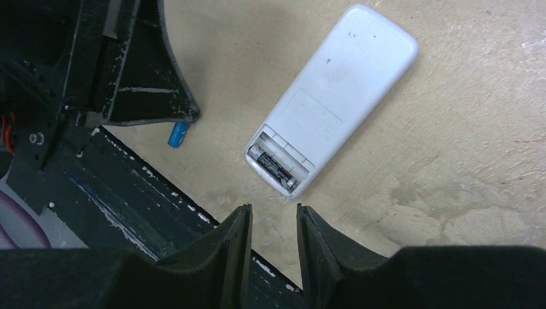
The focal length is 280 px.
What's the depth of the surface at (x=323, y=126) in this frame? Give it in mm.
It's roughly 186 millimetres from the lens.
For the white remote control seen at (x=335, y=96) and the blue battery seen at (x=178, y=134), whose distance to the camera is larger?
The blue battery, by depth.
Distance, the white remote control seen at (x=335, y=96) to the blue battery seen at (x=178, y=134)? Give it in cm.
Close to 13.7 centimetres.
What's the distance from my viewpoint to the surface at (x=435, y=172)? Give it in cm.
Somewhere near 18.1 centimetres.
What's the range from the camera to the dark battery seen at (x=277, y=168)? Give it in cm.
Somewhere near 20.3 centimetres.
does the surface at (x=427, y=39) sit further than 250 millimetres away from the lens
No
